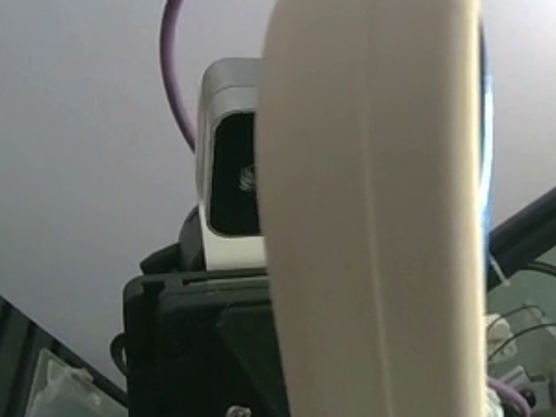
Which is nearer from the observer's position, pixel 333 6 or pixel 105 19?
pixel 333 6

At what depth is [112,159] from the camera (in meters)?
0.671

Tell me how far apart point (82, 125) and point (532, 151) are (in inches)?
17.00

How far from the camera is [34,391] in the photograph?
0.668m

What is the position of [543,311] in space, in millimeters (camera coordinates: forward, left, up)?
(956, -363, -142)

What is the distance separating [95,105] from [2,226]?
14.2cm

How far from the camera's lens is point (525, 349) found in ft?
3.082

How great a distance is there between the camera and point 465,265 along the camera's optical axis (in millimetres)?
52

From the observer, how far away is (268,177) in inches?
2.10

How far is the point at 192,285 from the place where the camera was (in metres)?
0.217

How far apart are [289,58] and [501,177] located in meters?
0.718

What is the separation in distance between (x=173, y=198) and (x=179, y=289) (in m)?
0.489

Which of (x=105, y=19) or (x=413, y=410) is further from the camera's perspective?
(x=105, y=19)

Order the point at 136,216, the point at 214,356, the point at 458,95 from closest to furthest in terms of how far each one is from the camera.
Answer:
the point at 458,95 → the point at 214,356 → the point at 136,216

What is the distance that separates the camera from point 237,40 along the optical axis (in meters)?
0.638

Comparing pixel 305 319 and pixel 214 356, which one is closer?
pixel 305 319

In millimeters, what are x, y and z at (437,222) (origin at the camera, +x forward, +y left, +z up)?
(51, -11, -1)

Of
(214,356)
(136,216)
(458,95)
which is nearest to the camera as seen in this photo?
(458,95)

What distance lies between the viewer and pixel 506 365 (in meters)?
0.960

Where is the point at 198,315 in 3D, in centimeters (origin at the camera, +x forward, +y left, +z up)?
(20.5, 2.1, -2.9)

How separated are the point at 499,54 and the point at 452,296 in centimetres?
66.5

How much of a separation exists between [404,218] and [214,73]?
14.0 cm

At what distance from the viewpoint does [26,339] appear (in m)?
0.711
